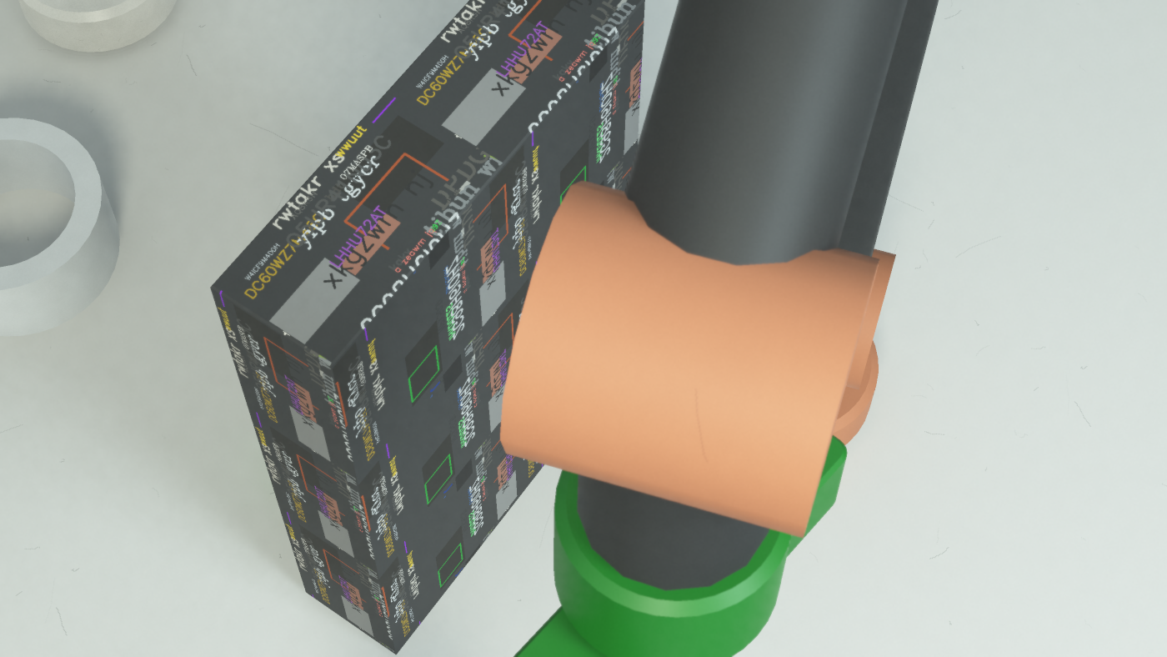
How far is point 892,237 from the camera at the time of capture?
3.620 feet

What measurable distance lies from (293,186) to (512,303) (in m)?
0.294

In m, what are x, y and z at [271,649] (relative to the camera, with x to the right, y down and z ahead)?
(-0.149, 0.153, 0.994)

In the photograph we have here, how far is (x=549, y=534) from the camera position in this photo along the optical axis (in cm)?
102.3

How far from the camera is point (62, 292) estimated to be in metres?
1.055

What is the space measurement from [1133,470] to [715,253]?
0.643 metres

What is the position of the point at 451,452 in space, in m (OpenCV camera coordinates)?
(-0.057, 0.053, 0.896)

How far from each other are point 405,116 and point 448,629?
31.7cm

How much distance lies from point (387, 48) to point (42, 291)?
241mm

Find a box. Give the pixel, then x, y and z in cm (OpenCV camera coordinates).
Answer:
(423, 297), at (-5.9, -1.1, 76.6)

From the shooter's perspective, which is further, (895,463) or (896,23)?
(895,463)

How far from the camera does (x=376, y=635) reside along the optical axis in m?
0.987

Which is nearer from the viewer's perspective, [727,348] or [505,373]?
[727,348]

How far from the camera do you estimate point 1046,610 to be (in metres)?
1.006

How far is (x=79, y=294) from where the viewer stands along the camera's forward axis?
106.7 cm

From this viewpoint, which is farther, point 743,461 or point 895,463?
point 895,463

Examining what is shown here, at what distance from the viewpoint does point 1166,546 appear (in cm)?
102.2

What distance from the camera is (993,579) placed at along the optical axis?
101.3cm
